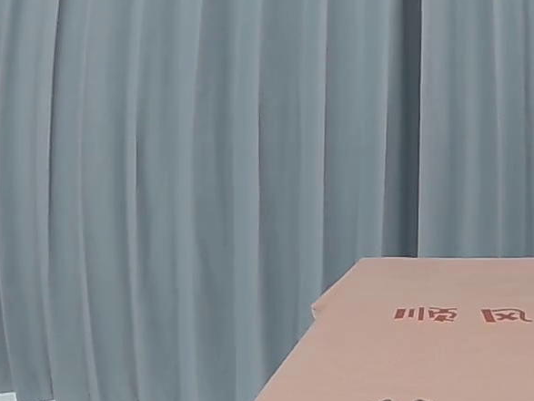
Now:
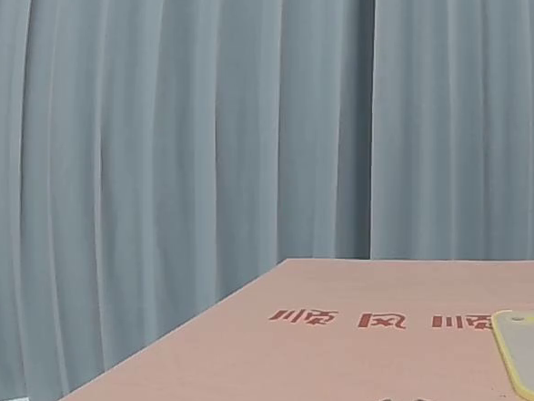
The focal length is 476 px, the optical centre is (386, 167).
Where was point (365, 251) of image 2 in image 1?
[414, 251]
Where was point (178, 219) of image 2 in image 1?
[218, 219]
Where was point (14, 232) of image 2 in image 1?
[42, 233]
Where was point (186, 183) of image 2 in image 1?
[226, 183]
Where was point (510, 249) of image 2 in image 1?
out of view
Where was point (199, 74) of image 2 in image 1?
[240, 72]
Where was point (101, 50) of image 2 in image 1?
[136, 47]
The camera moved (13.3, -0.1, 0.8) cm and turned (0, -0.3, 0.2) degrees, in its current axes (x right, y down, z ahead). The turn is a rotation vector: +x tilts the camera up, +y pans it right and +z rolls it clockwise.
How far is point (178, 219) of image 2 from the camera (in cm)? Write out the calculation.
In image 1: (218, 219)
Lens distortion: too large to triangulate
Depth ≈ 135.0 cm
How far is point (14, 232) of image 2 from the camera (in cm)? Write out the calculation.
In image 1: (42, 233)
Lens distortion: too large to triangulate
Depth ≈ 134.8 cm
